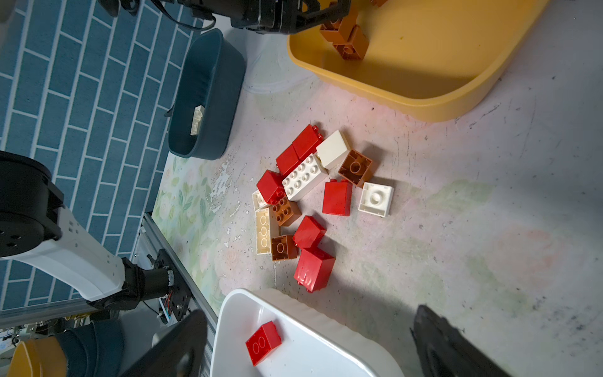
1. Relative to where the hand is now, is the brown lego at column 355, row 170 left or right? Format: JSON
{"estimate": "right"}
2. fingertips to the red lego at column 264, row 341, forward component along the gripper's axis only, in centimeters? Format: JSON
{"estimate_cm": 12}
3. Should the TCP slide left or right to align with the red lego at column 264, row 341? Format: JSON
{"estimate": "left"}
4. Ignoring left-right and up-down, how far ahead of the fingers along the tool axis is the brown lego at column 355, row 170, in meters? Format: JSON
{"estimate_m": 0.18}
